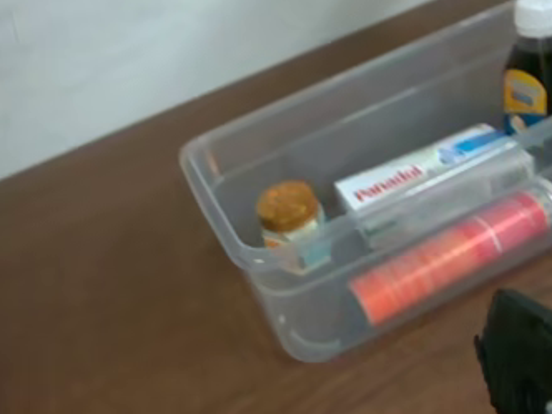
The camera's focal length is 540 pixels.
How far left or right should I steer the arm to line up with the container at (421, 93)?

About 14.5 centimeters right, I think.

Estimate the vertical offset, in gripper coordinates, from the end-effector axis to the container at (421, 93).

It's 7.7 centimeters down.

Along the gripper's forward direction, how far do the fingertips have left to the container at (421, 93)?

Around 29.8 centimeters forward.

